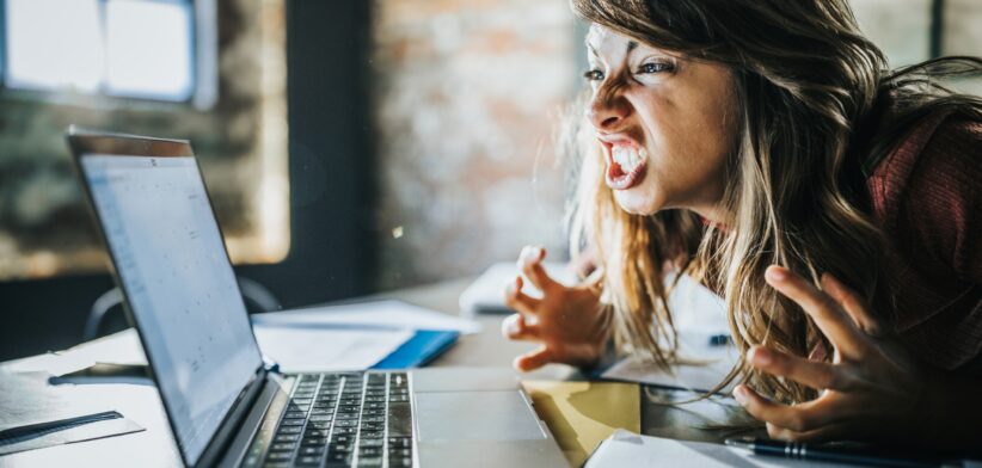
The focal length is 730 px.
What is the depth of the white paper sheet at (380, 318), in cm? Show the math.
Edge pixels: (251, 315), (481, 325)
Actual size ≈ 40.0 cm
Size in pixels = √((481 − 251)² + (325 − 315)²) = 230 px
Distance from the camera = focal length × actual size / size in pixels = 730 × 40.0 / 230 = 127.0 cm
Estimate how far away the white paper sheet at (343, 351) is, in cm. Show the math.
Edge pixels: (254, 330), (413, 336)
Actual size ≈ 22.6 cm
Size in pixels = √((413 − 254)² + (336 − 330)²) = 159 px
Distance from the camera = focal length × actual size / size in pixels = 730 × 22.6 / 159 = 103.8 cm
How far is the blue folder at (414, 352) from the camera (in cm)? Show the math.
Edge pixels: (370, 368), (458, 333)
Actual size ≈ 13.1 cm
Size in pixels = √((458 − 370)² + (368 − 333)²) = 95 px
Distance from the camera = focal length × actual size / size in pixels = 730 × 13.1 / 95 = 100.7 cm
